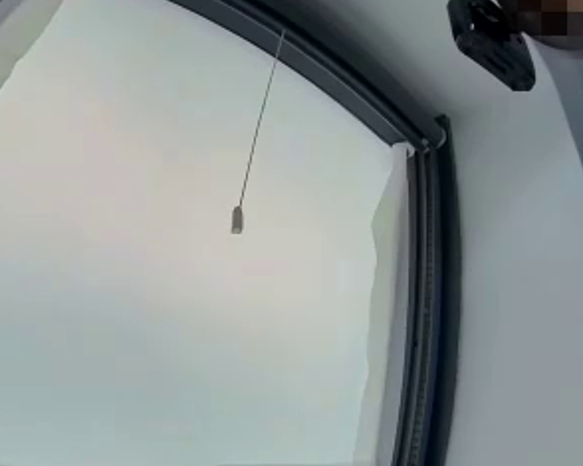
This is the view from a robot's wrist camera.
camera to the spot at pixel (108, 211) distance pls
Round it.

~0.32 meters

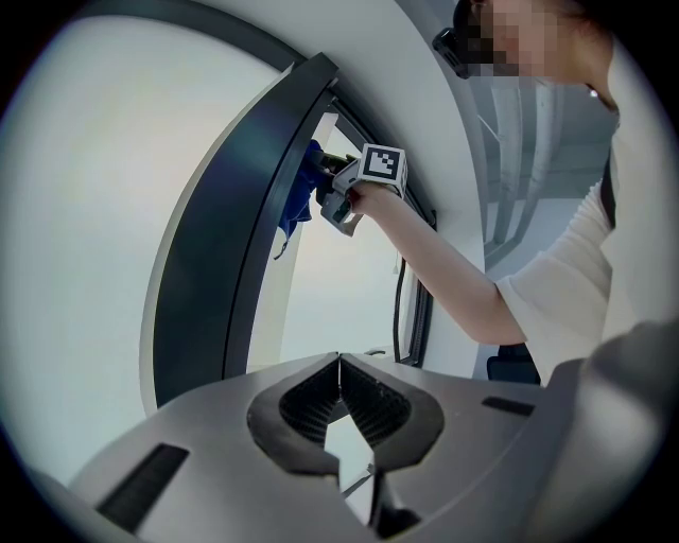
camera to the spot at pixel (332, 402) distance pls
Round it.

~0.09 meters

